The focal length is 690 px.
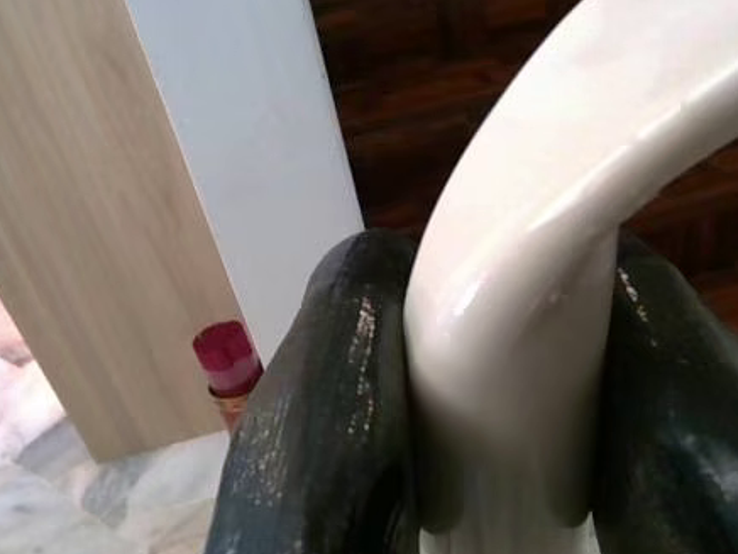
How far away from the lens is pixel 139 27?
556 millimetres

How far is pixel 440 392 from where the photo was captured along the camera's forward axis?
0.208 feet

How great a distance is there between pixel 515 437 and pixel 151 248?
111.5cm

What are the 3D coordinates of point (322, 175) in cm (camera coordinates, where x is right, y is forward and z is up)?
(-4.2, 63.3, 9.4)

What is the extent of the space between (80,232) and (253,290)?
0.529m

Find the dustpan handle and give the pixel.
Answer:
[547, 216]

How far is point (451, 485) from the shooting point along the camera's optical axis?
70 mm

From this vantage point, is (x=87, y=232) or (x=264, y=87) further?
(x=87, y=232)

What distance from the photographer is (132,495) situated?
1229mm

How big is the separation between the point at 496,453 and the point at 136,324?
1.190 metres

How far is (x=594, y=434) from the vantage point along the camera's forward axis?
6.6 centimetres

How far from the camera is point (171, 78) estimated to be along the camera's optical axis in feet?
1.897

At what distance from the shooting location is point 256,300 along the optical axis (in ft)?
2.267

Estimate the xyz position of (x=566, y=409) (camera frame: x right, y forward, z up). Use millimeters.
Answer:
(18, 61, -12)

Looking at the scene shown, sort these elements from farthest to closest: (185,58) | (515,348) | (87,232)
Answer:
(87,232) → (185,58) → (515,348)

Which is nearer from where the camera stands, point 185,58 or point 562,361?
point 562,361

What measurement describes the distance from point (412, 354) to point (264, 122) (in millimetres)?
564

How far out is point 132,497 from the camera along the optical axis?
48.21 inches
